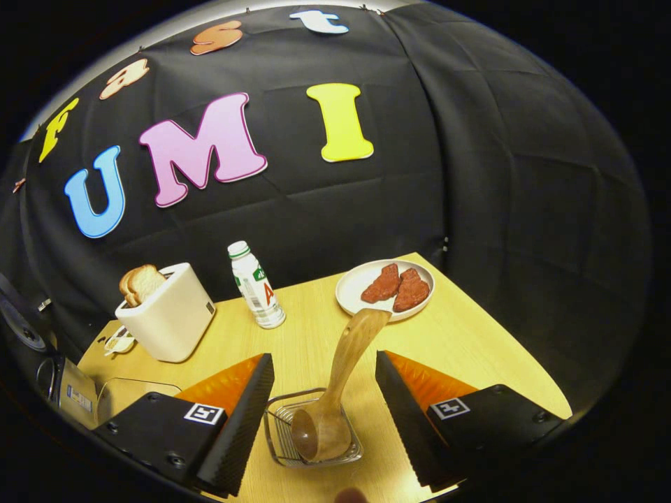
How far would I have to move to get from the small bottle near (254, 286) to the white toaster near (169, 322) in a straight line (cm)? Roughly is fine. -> The distance is about 20cm.
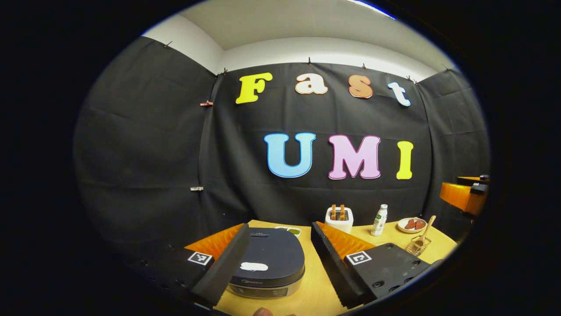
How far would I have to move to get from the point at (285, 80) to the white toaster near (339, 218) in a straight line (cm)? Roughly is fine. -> The distance is about 108cm.
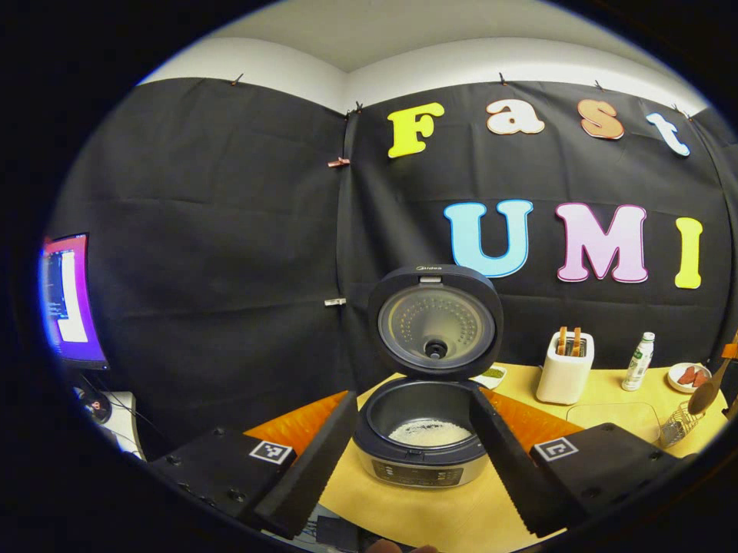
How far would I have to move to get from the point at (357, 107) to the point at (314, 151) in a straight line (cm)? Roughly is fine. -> The distance is about 45cm.
